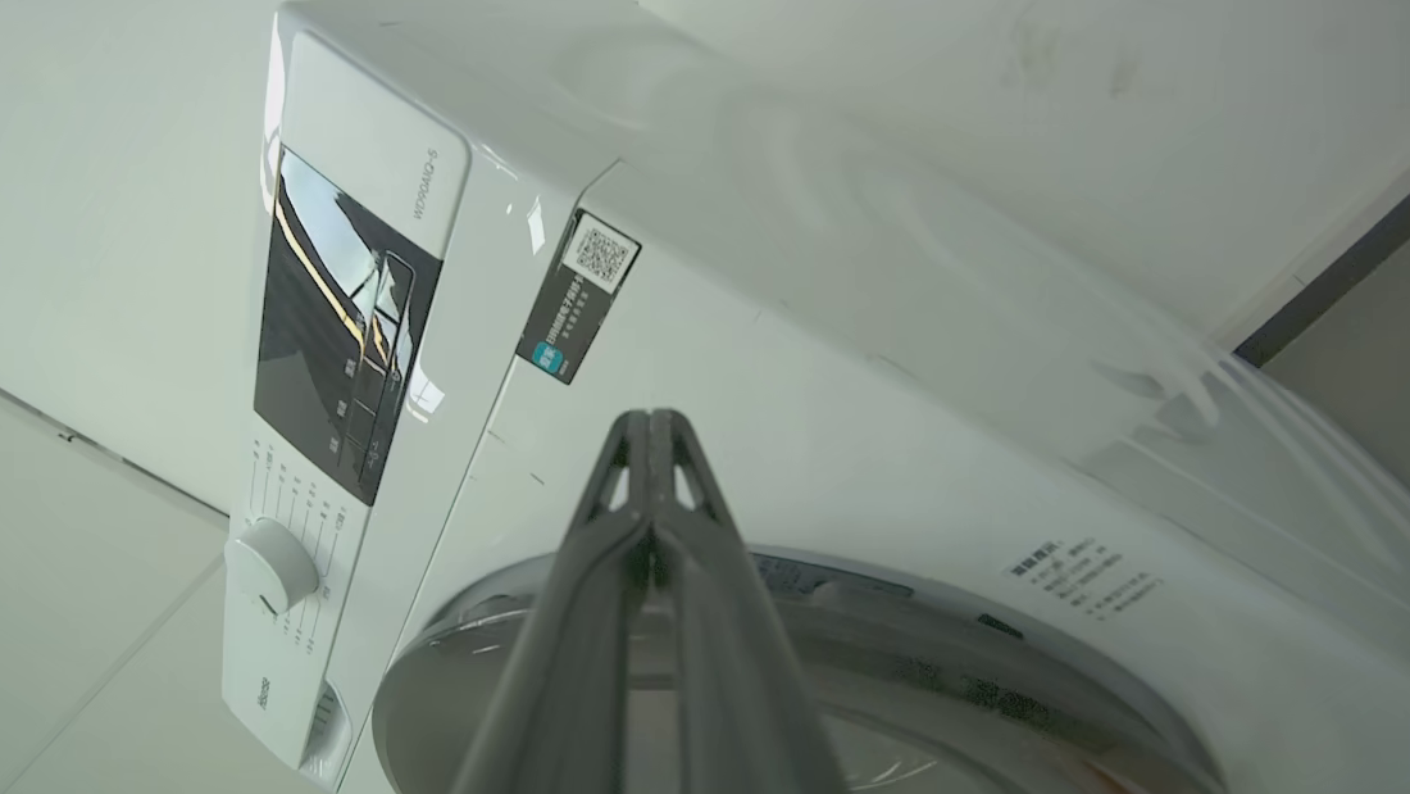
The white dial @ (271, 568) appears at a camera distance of 37 centimeters.
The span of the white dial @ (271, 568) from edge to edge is 5 centimeters.
